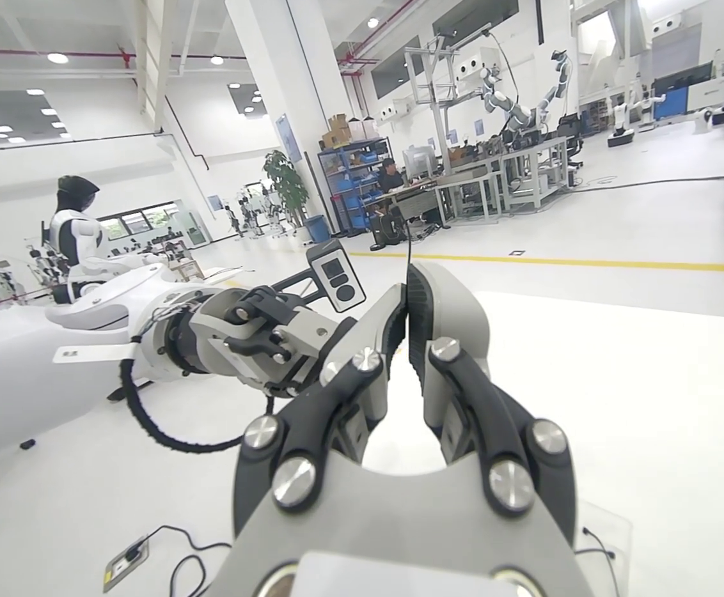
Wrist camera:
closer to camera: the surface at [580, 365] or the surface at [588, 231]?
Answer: The surface at [580, 365].
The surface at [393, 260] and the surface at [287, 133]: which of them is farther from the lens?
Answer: The surface at [287, 133].
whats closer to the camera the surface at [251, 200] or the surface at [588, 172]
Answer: The surface at [588, 172].
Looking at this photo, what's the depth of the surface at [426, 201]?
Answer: 418 centimetres.
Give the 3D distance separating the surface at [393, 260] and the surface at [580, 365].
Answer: 320 centimetres.
